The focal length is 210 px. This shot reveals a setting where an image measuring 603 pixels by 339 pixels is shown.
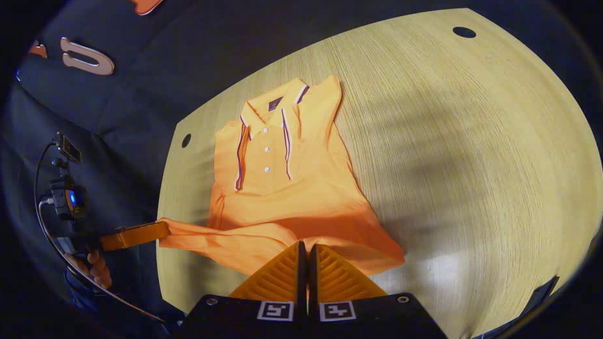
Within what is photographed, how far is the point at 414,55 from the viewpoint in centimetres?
28.4

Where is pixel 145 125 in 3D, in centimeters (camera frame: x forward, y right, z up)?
(62.1, -60.8, 18.5)

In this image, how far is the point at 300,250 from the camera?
129mm

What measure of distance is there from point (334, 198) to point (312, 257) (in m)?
0.145

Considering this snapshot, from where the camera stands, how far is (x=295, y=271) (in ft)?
0.346

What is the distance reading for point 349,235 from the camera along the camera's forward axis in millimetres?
231

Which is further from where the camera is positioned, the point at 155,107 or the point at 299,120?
the point at 155,107

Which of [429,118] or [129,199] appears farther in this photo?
[129,199]

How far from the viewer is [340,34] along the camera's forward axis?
0.407 meters

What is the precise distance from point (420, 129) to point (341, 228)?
181mm

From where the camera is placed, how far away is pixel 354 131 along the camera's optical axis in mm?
294

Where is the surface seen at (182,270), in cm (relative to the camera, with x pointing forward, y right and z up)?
(36.5, -27.4, -26.7)

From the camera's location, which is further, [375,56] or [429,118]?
[375,56]

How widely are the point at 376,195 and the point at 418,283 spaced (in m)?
0.138

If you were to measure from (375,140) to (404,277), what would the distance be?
206 millimetres

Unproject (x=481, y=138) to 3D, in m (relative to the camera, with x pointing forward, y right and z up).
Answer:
(0.190, 0.234, 0.042)

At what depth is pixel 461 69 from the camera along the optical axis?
22.6cm

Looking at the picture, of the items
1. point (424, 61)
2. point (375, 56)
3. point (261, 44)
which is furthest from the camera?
point (261, 44)

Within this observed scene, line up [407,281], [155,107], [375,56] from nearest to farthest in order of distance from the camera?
[407,281]
[375,56]
[155,107]

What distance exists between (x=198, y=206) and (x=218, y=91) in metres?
0.421

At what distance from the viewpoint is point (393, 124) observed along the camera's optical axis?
0.870 ft

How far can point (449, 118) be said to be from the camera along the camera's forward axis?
0.729 ft

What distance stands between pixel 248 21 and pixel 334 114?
33.2 cm
